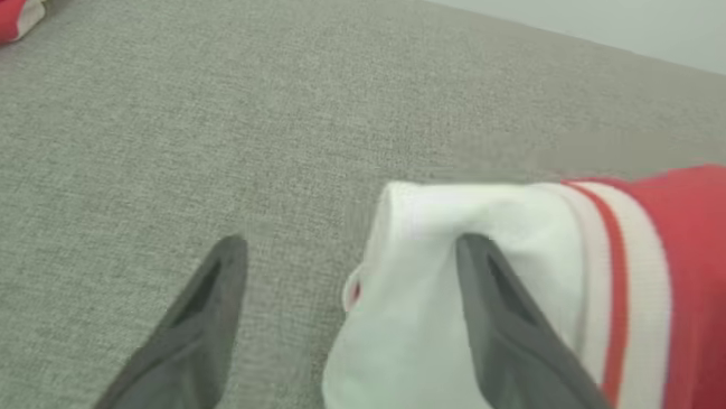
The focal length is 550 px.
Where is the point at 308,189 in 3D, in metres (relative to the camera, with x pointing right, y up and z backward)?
(-0.021, 0.005, -0.207)

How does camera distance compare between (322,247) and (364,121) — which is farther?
(364,121)

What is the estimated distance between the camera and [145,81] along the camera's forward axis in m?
0.238

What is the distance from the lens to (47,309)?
0.155 m

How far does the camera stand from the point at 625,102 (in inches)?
12.13

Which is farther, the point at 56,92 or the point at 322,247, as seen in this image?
the point at 56,92

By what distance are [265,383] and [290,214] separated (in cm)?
6.5

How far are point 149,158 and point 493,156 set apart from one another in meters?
0.144

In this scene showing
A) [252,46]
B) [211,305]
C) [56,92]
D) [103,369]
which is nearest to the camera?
[211,305]

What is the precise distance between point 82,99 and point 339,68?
11.8 centimetres

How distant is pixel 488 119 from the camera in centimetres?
26.5

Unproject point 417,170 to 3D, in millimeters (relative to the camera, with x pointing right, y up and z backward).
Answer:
(22, 14, -225)

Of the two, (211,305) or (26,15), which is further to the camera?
(26,15)

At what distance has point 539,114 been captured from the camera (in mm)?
278

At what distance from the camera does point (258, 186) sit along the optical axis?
8.02 inches

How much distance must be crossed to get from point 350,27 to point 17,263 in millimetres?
216

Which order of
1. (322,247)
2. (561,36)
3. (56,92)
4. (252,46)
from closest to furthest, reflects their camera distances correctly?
(322,247) → (56,92) → (252,46) → (561,36)

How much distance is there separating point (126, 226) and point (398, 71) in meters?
0.162

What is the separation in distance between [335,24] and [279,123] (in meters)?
0.106

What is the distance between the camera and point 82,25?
0.871 feet

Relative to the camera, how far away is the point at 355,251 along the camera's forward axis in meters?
0.190

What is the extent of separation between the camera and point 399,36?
12.50 inches

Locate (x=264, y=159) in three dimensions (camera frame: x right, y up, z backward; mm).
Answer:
(-39, 17, -214)
